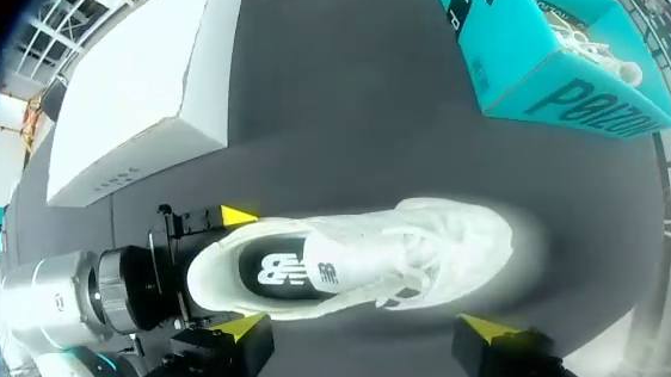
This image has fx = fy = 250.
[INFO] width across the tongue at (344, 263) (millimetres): 42
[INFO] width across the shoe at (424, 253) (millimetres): 70
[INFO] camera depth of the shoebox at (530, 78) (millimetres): 168
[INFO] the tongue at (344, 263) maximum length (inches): 3
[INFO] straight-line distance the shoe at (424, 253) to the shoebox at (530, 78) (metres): 0.19
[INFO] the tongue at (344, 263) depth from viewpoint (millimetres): 186
